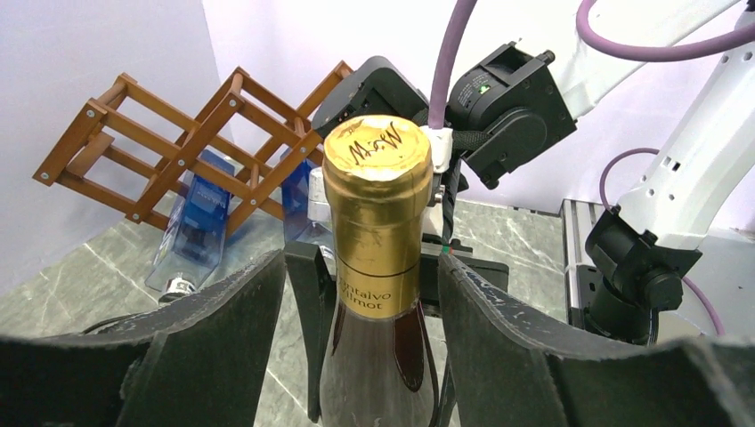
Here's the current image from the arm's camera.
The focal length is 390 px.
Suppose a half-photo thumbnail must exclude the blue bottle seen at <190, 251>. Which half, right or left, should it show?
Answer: right
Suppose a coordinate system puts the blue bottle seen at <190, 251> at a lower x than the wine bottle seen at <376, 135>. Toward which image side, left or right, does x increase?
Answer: right
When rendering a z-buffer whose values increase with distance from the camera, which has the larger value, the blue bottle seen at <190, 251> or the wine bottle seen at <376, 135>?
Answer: the blue bottle
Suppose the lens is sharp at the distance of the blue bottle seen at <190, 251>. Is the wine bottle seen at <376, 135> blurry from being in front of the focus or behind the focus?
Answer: in front of the focus
